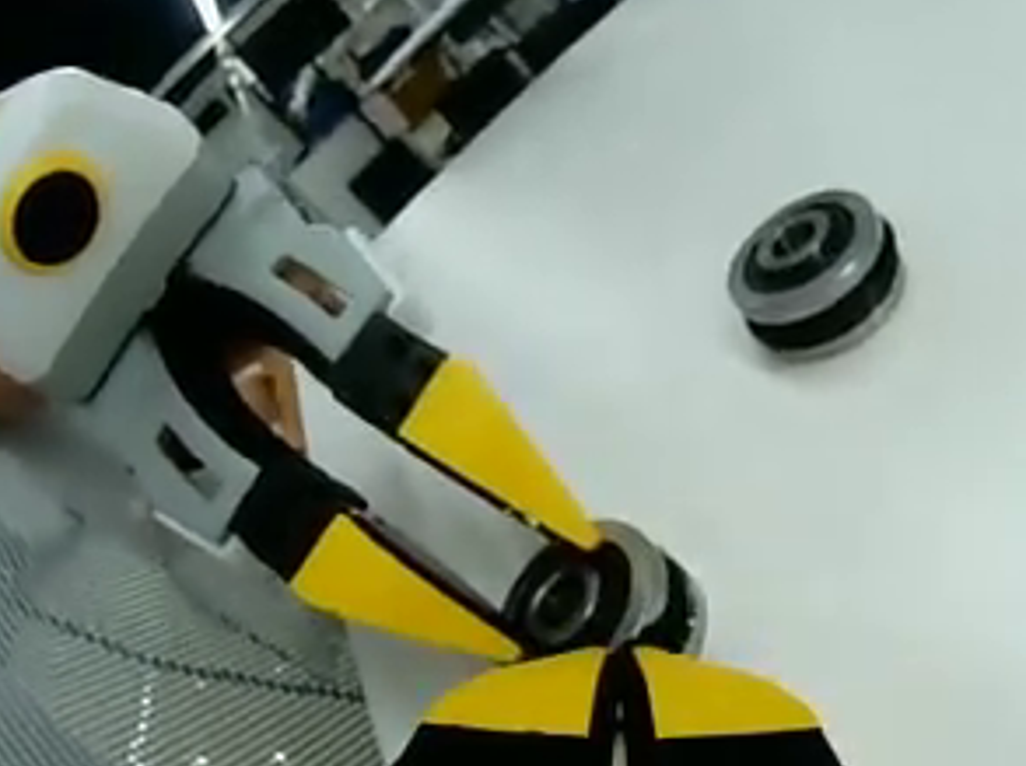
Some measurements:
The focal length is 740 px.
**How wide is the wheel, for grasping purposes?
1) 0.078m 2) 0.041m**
2) 0.041m

